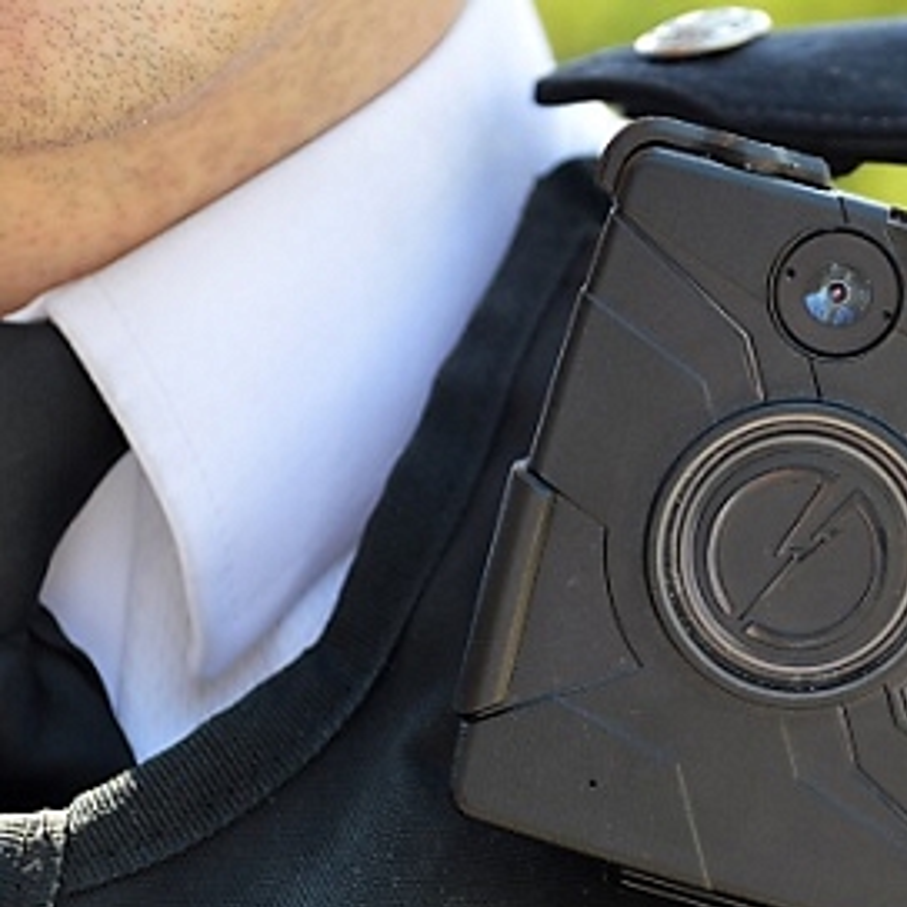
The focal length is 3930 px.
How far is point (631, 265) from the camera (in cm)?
48.1
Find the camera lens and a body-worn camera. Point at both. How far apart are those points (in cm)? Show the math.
Camera lens: pixel (838, 295), depth ≈ 47.8 cm
Body-worn camera: pixel (801, 541), depth ≈ 48.1 cm
Offset across the image ≈ 3.0 cm
Depth offset = 48.1 − 47.8 = 0.3 cm
Distance = √(offset across the image² + depth offset²) = √(3.0² + 0.3²) = 3.0 cm
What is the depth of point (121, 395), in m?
0.57
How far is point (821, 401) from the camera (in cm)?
47.9
